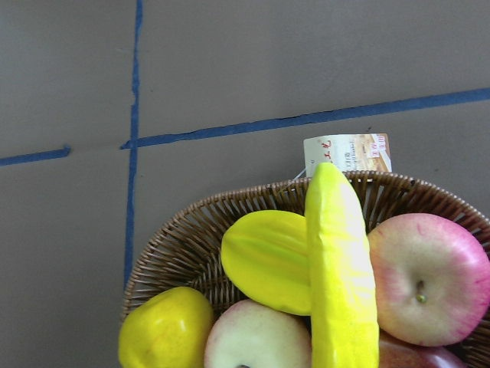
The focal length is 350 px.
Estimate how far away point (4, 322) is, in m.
0.40
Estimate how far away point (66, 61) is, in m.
0.44
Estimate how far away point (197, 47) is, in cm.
38.5
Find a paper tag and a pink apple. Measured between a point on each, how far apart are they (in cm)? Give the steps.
Paper tag: at (349, 151), depth ≈ 30.4 cm
Pink apple: at (431, 266), depth ≈ 21.0 cm
Gap across the image ≈ 8.0 cm
Depth gap = 30.4 - 21.0 = 9.4 cm
Distance = sqrt(gap across the image^2 + depth gap^2) = sqrt(8.0^2 + 9.4^2) = 12.3 cm
